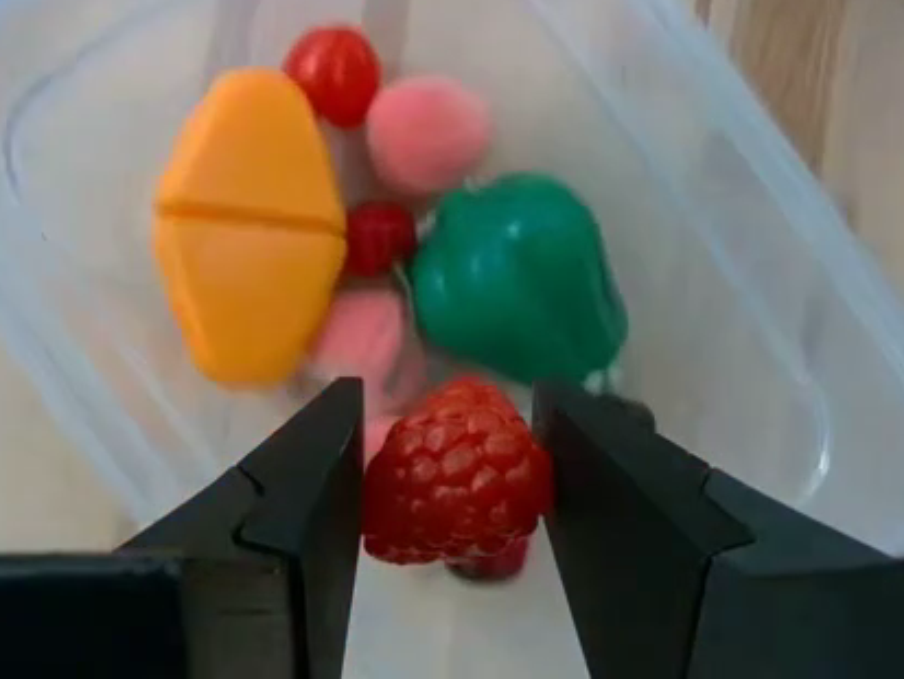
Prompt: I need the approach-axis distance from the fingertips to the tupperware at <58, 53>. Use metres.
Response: Approx. 0.112 metres

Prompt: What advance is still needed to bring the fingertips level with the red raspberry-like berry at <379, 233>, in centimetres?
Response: Approx. 7.8 centimetres

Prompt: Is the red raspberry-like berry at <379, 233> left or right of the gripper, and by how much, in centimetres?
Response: Left 1.5 centimetres

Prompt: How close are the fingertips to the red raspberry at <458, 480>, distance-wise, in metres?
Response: Approx. 0.018 metres

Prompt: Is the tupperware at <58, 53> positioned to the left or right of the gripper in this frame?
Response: Left

